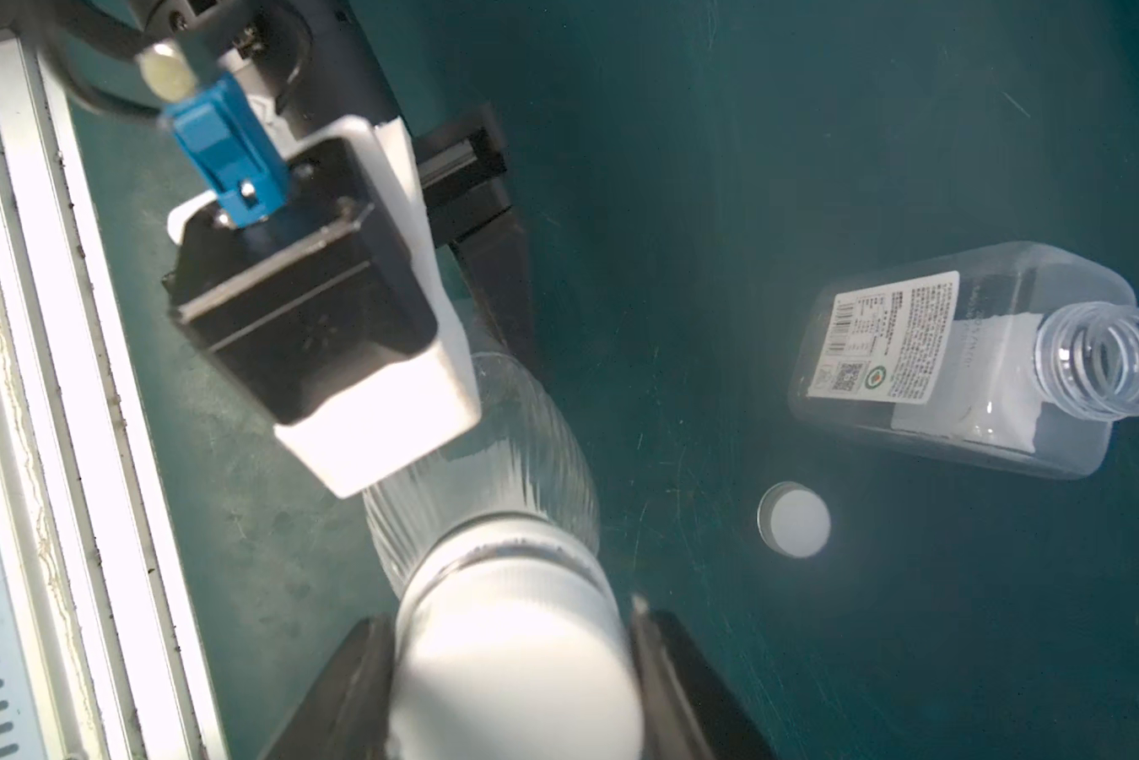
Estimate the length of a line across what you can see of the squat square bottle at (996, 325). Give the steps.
Physical size ≈ 8.8 cm
Edges: (971, 463), (1012, 242)
Size in pixels = sqrt((1012 - 971)^2 + (463 - 242)^2) = 225 px
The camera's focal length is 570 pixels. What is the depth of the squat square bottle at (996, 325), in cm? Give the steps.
Depth = focal length * physical size / size in pixels = 570 * 8.8 / 225 = 22.3 cm
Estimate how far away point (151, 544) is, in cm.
32.4
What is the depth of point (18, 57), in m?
0.340
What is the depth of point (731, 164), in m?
0.369
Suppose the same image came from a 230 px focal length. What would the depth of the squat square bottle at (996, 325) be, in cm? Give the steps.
Depth = focal length * physical size / size in pixels = 230 * 8.8 / 225 = 9.0 cm
